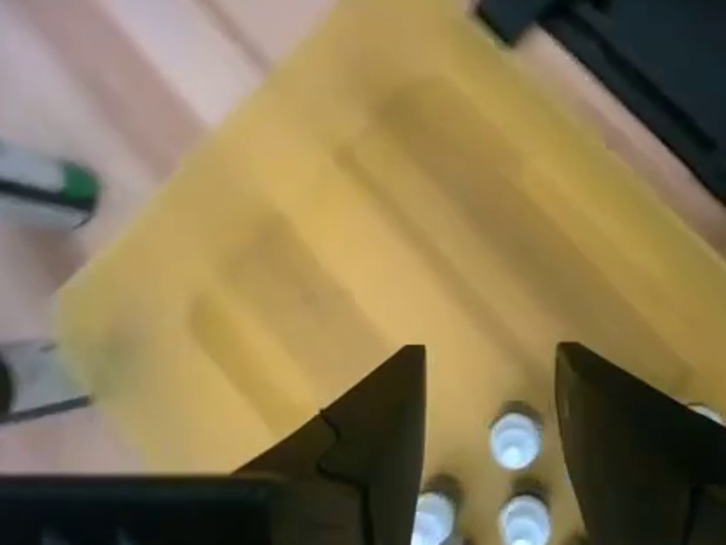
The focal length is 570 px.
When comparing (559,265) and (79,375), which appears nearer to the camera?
(559,265)

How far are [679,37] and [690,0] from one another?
16 mm

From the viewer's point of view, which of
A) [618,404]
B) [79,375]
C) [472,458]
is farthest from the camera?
[79,375]

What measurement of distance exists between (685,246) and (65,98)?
1.005ft

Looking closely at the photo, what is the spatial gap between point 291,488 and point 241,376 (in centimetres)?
23.7

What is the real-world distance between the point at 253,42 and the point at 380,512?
0.843ft

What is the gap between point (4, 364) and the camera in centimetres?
23.1

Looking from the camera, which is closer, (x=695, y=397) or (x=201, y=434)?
(x=695, y=397)

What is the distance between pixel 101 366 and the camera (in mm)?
291

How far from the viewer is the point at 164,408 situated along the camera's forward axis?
0.926ft

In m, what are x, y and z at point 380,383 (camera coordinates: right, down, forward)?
(0.003, 0.017, 0.087)

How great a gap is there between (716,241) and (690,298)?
25mm

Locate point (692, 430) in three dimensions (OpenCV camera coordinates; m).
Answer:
(0.041, 0.020, 0.065)

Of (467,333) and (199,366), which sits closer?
(467,333)

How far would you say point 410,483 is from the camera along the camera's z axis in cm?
8.7

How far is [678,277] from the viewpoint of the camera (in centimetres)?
21.1

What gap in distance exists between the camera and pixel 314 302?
26.1 cm

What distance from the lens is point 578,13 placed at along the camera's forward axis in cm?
22.7

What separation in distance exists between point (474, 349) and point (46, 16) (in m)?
0.28

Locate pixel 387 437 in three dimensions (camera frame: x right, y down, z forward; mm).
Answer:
(3, 21, 71)

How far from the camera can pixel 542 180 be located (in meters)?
0.23

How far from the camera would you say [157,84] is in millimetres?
293

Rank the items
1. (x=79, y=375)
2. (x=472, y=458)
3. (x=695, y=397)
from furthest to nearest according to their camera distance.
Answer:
(x=79, y=375), (x=472, y=458), (x=695, y=397)
